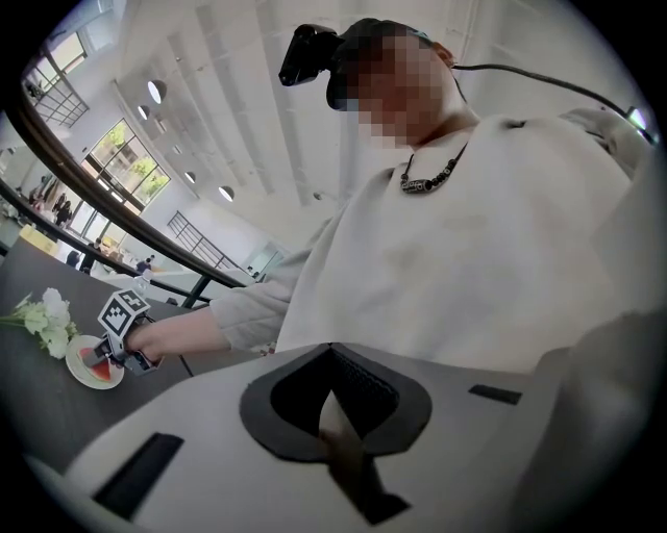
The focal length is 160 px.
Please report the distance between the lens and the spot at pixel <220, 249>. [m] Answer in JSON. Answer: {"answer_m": 4.59}
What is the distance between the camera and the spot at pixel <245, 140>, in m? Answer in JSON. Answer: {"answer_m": 3.11}
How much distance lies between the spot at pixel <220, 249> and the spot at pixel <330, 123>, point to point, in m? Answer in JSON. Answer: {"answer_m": 4.78}
